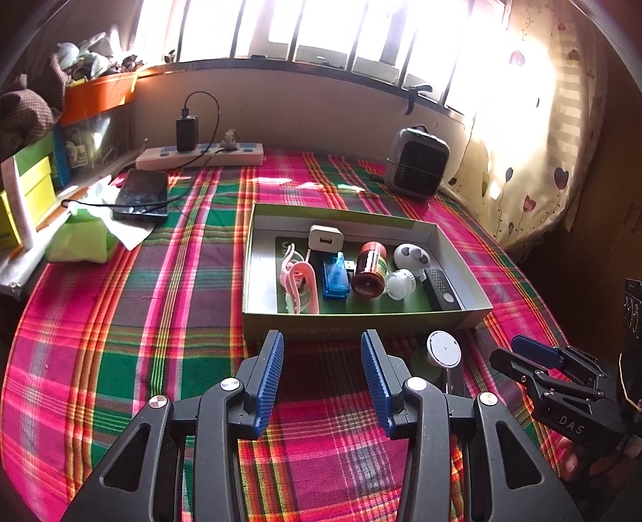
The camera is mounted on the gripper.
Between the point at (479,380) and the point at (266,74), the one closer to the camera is the point at (479,380).
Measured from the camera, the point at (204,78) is 39.2 cm away.
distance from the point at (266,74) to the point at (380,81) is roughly 27.2 cm
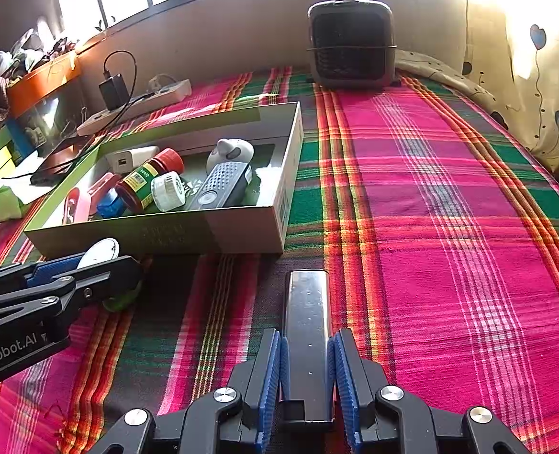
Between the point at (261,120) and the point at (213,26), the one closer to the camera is the point at (261,120).
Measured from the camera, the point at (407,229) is 16.6 cm away.
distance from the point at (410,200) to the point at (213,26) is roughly 57.3 cm
